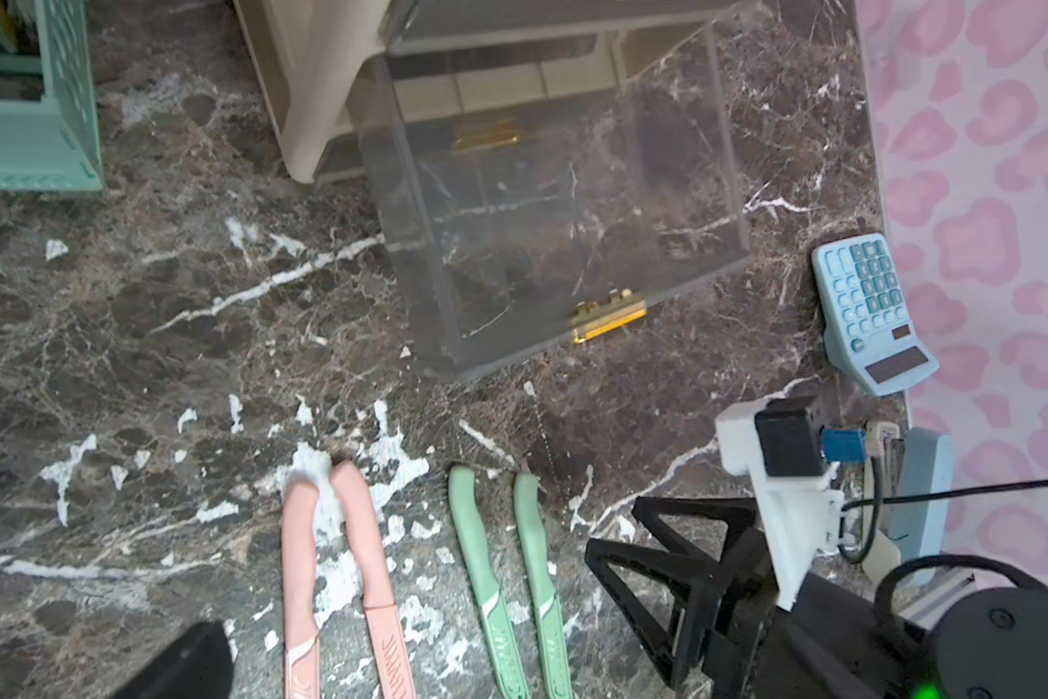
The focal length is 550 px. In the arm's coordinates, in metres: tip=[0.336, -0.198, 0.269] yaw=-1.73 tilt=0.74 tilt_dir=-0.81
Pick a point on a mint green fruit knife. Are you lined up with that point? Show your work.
Mint green fruit knife: at (528, 516)
Going straight down, the gripper lands at: (280, 478)
Offset right in the image ≈ 0.162 m
Offset up in the image ≈ -0.035 m
Image right, in the arm's axes = (cos(yaw), sin(yaw)) = (cos(-1.73), sin(-1.73)) = (-0.159, -0.987)
Image up, in the arm's axes = (-sin(yaw), cos(yaw)) = (0.987, -0.159)
Move = offset right × image right + offset up × image up = 0.162 × (-0.159, -0.987) + (-0.035) × (0.987, -0.159) = (-0.060, -0.154) m
Target = tip + move = (0.336, -0.198) + (-0.060, -0.154) = (0.276, -0.352) m
Distance to move = √((-0.060)² + (-0.154)²) = 0.165 m
Lined up (within 0.02 m)? 0.165 ≥ 0.02, so no
